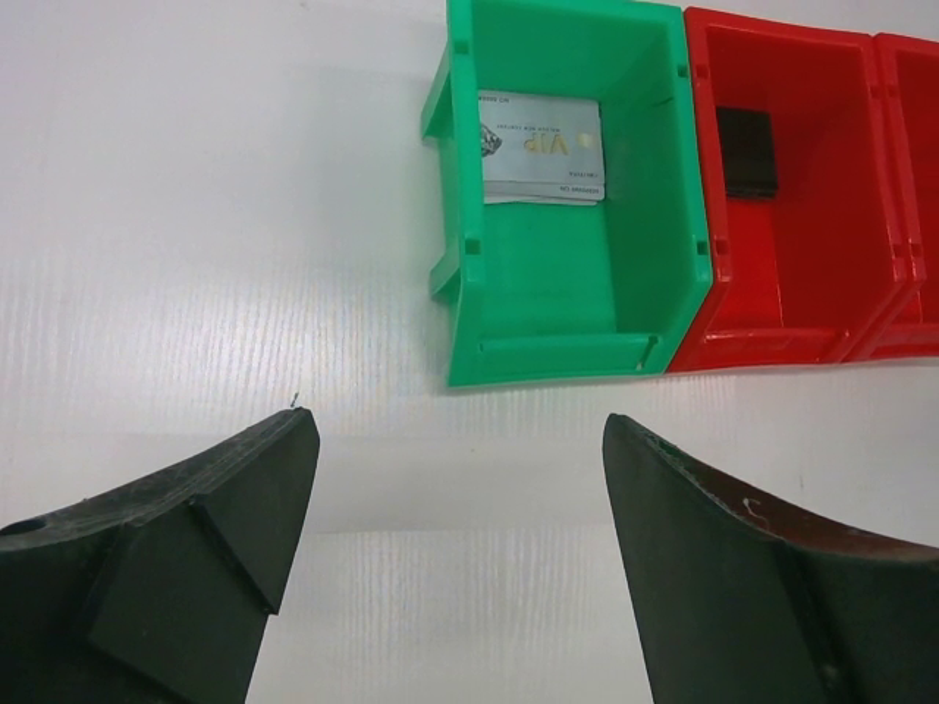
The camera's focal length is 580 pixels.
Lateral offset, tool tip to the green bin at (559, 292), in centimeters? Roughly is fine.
5 cm to the right.
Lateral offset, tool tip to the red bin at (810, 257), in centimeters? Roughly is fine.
21 cm to the right.
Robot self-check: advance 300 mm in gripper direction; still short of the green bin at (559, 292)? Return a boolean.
False
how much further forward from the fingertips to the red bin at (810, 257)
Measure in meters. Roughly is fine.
0.18 m.
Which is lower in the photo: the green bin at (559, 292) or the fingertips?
The fingertips.
